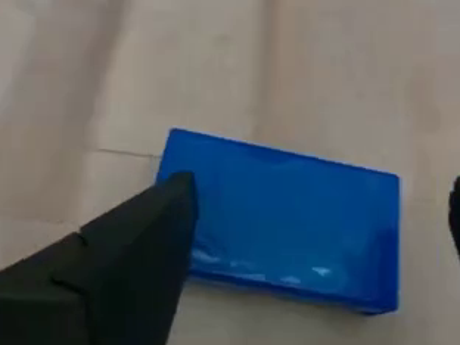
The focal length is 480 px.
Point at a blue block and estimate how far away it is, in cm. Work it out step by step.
Position in the image: (298, 211)
Opposite edges: (267, 289), (295, 153)
Size in the image = sqrt((295 - 267)^2 + (289 - 153)^2) = 139 px
Physical size: about 3.0 cm
Distance from the camera = focal length * physical size / size in the image = 480 * 3.0 / 139 = 10.4 cm
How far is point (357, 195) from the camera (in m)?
0.110
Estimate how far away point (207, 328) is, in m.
0.107
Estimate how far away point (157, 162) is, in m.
0.120
